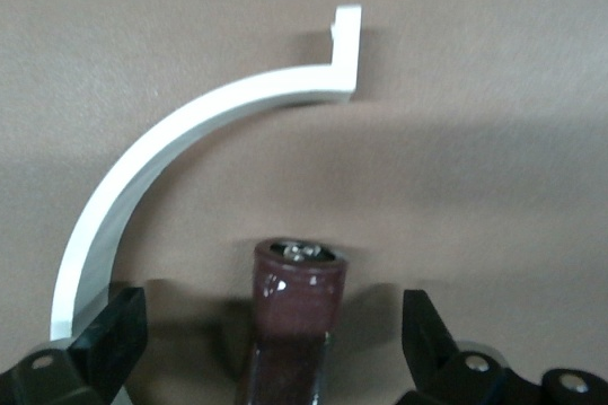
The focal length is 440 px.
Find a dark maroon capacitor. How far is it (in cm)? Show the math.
Location: (296, 293)
Endpoints: (254, 325), (328, 334)
Size in pixels = √((328 − 254)² + (334 − 325)²) = 75 px
Physical size ≈ 2.3 cm
Distance = focal length × physical size / size in pixels = 440 × 2.3 / 75 = 13.5 cm
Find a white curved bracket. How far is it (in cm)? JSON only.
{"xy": [179, 138], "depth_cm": 12.9}
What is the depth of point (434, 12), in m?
0.150
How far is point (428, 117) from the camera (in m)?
0.151
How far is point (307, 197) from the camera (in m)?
0.153
